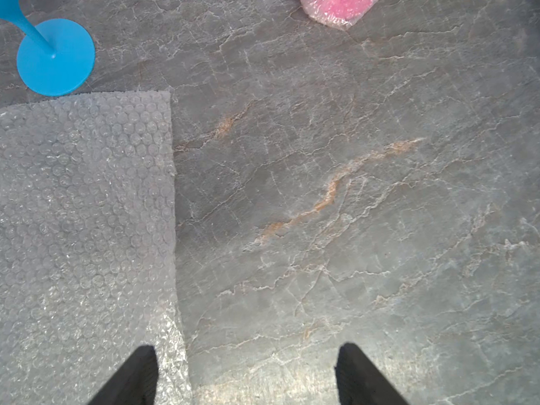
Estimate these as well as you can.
### Figure out whether the bubble wrap at (x=7, y=215) lies left or right of the hand.
left

### What is the forward (approach-axis) distance from the jaw tips to the bubble wrap at (x=7, y=215)? Roughly is fine.
0.16 m

